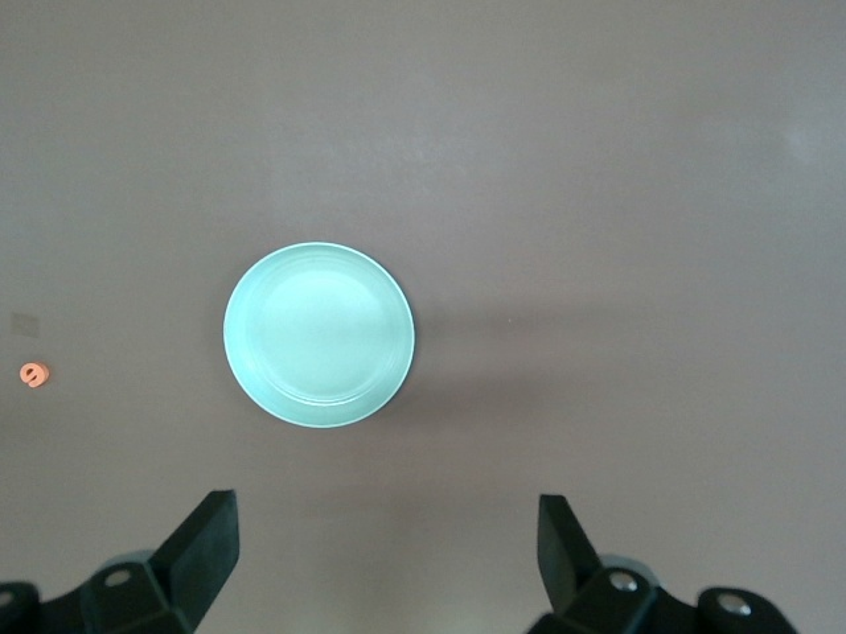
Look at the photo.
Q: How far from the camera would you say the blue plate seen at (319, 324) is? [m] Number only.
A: 0.551
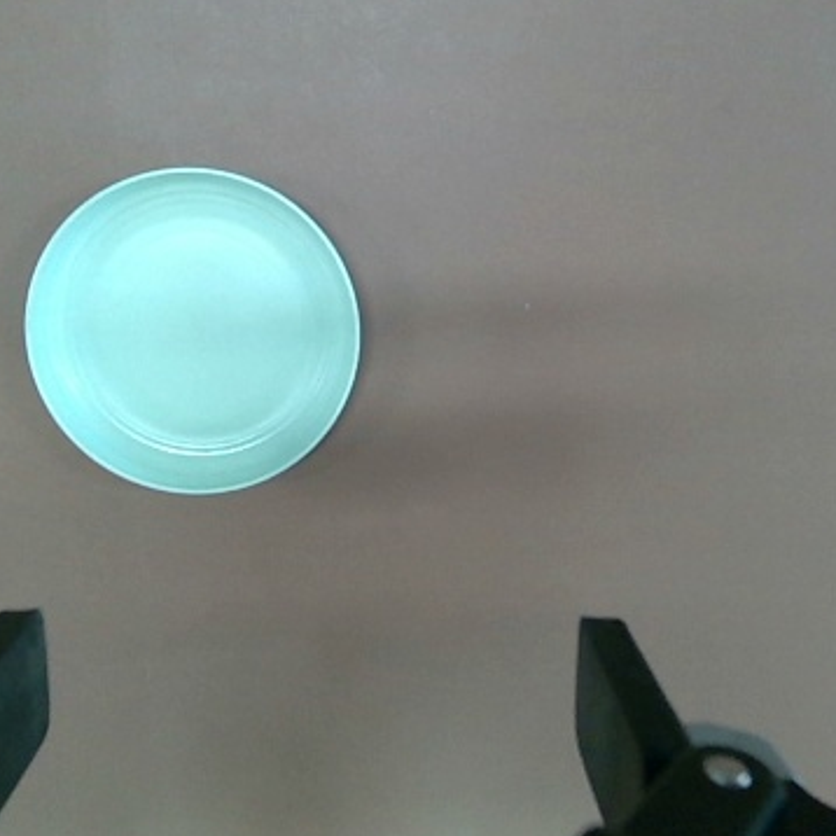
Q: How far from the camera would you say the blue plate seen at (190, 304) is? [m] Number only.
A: 0.554
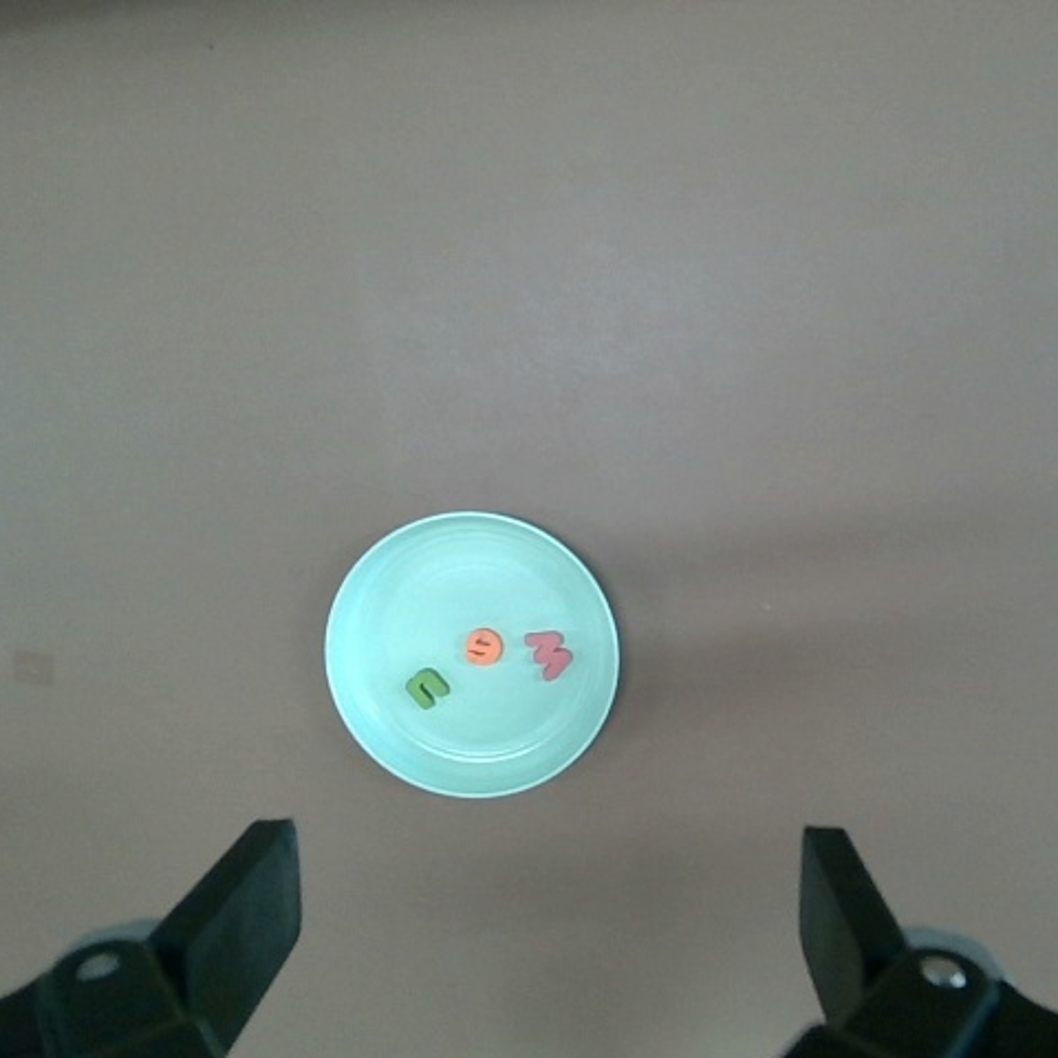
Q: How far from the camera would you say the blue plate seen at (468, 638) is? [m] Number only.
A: 0.590
